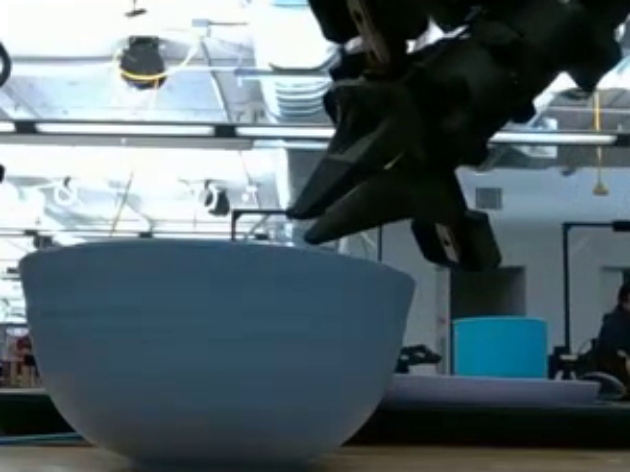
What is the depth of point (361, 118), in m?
0.359
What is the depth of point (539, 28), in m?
0.371
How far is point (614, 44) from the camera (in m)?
0.388
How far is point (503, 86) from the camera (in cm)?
36.2
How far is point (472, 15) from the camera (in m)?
0.412
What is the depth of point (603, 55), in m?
0.392
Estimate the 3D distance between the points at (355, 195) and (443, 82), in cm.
7.3
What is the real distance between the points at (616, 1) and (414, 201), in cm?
17.8
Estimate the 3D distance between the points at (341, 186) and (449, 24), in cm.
16.2
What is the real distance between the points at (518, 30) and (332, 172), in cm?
13.3
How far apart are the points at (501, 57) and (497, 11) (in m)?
0.038
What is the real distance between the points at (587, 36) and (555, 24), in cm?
2.8
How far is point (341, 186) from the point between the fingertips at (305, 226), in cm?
2.8
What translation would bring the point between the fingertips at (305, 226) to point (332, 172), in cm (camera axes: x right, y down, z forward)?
1.4, -2.6, -0.7
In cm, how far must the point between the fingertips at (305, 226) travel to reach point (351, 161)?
4.0
